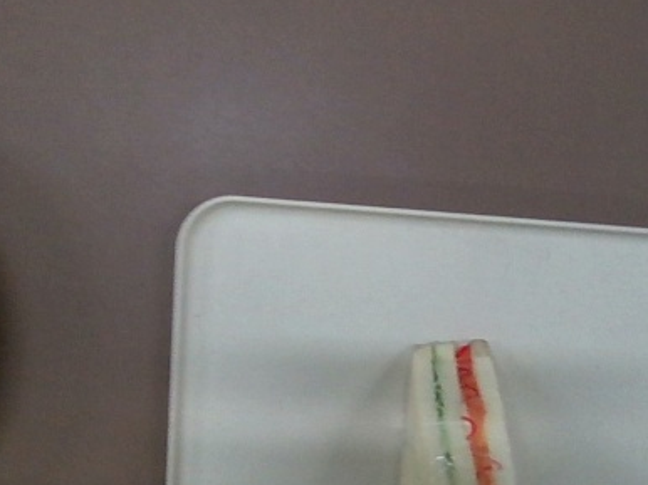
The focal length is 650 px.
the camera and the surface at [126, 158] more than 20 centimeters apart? Yes.
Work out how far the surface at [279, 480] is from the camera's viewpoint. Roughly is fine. 41 centimeters.
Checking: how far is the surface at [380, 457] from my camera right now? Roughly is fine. 41 centimeters.
